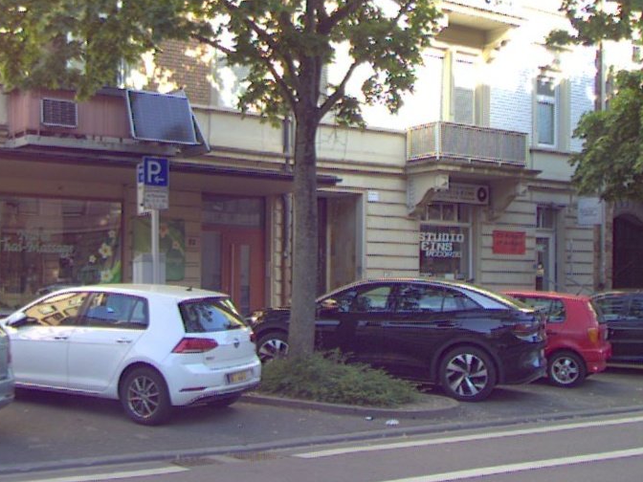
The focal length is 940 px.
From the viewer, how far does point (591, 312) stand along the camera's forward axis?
1525 centimetres

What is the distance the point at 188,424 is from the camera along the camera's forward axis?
33.1 feet

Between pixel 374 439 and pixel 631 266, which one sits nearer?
pixel 374 439

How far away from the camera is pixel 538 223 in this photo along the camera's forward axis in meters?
26.8

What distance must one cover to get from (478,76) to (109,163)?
11.7 metres

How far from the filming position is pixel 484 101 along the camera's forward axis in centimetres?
2507

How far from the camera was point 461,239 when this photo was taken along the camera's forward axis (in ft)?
82.5

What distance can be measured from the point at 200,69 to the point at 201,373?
10.8 meters

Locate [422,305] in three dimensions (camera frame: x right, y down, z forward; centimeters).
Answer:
(137, 88, 1352)

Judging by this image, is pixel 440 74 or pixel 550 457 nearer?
pixel 550 457

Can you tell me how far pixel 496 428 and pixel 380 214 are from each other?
12323 millimetres

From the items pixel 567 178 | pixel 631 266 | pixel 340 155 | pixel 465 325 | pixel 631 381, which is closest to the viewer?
pixel 465 325

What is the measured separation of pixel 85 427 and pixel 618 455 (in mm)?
5172

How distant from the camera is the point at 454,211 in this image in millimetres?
25289

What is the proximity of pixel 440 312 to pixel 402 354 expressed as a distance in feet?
2.54

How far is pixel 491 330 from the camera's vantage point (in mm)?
13156

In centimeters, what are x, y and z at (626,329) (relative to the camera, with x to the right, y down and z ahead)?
(521, 149, 1725)

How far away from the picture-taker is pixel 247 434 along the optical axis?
384 inches

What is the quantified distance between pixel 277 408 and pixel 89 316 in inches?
98.1

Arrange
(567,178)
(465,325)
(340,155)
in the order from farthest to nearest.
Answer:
(567,178) → (340,155) → (465,325)

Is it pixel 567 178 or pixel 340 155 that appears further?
pixel 567 178

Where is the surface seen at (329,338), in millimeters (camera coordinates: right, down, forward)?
(81, 1357, 13757)

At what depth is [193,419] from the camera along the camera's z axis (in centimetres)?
1041
